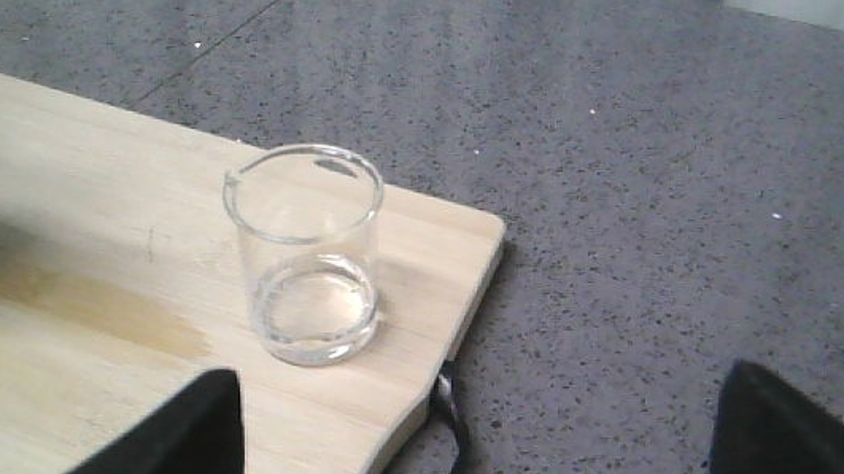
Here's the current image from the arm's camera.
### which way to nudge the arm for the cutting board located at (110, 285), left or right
Left!

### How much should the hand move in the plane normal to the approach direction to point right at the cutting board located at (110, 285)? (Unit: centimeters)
You'd move 13.7 cm to the left and 5.6 cm down.

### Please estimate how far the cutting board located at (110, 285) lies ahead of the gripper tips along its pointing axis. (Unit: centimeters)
Still 16.1 cm.

